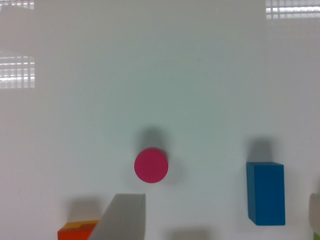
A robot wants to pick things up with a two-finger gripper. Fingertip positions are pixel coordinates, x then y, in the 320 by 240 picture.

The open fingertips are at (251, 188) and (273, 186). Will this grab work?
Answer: No

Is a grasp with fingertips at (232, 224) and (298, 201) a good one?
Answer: Yes

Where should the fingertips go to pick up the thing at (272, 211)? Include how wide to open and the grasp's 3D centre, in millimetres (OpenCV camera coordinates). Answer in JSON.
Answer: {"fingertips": [[238, 190], [288, 190]], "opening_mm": 52, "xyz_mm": [108, 75, 324]}

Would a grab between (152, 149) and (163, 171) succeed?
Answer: No

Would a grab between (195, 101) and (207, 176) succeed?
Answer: No

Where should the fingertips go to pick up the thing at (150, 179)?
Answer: [[127, 154], [177, 172]]

